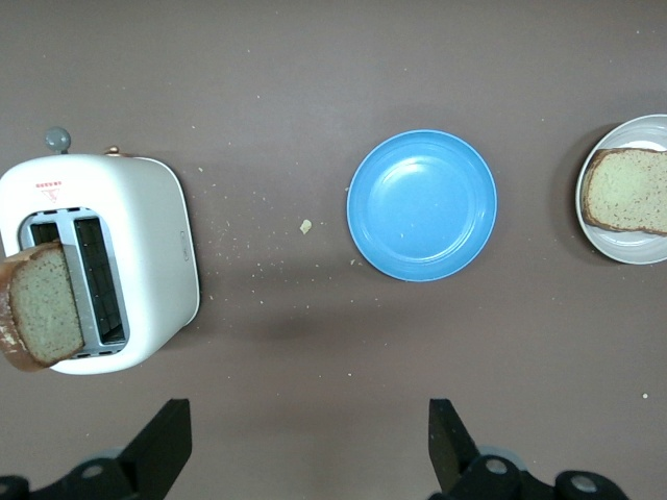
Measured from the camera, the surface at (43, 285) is 36cm away.
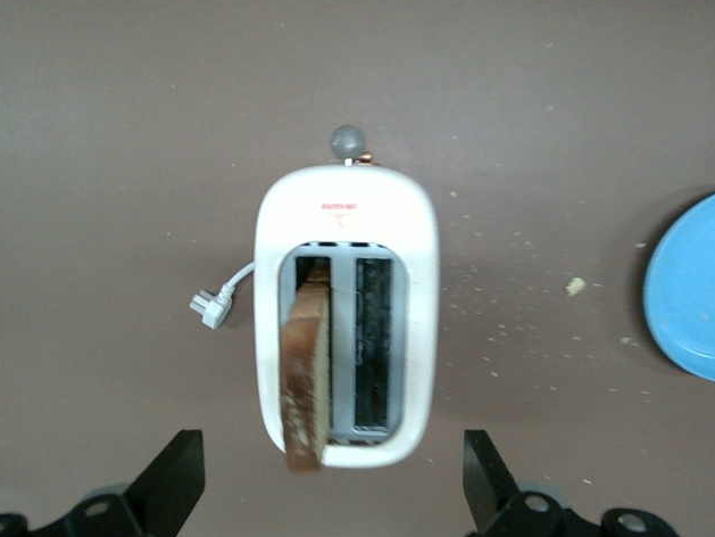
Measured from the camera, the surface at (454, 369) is 47cm away.
